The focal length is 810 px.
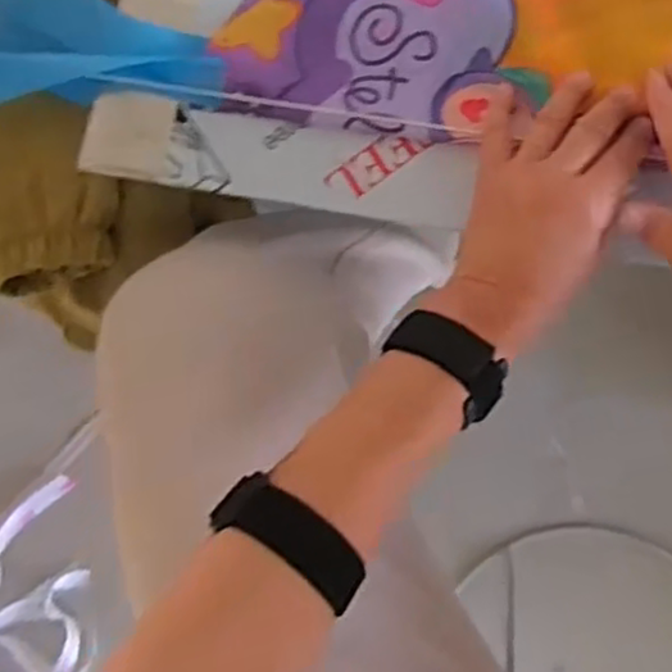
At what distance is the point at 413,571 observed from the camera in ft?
1.668

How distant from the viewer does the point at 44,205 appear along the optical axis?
0.581 metres

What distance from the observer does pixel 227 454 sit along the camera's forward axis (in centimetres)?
49.5

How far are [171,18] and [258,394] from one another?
0.247m

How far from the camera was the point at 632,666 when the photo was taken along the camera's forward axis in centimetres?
83.8

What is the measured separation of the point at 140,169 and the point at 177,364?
0.126 metres

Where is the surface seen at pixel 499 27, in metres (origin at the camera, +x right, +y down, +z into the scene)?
(0.097, -0.188, 0.470)

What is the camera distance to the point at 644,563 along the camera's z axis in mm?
873

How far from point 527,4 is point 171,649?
14.50 inches

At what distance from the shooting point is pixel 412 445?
412 mm

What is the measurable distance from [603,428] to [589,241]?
1.727 ft

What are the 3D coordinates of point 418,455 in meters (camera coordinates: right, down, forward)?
(0.042, 0.054, 0.411)

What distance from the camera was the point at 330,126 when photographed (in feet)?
1.630

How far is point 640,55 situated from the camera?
17.87 inches

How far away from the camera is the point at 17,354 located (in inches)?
42.25

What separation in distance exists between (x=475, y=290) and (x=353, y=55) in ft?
0.577

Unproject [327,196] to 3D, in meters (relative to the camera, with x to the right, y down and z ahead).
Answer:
(-0.005, -0.085, 0.505)
